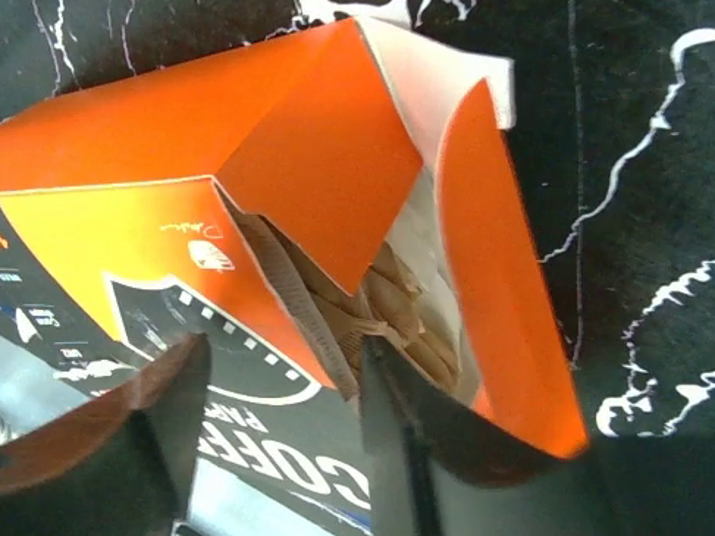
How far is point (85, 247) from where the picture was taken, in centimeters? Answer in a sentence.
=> The distance from the camera to point (85, 247) is 15.0 cm.
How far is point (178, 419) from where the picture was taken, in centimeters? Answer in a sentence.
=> The distance from the camera to point (178, 419) is 10.6 cm.
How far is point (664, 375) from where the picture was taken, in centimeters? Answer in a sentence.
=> The distance from the camera to point (664, 375) is 17.2 cm.
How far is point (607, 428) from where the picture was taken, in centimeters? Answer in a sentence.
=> The distance from the camera to point (607, 428) is 20.0 cm.
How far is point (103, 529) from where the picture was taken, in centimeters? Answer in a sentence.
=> The distance from the camera to point (103, 529) is 6.8 cm.
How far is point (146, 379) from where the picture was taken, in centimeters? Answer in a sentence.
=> The distance from the camera to point (146, 379) is 10.8 cm.
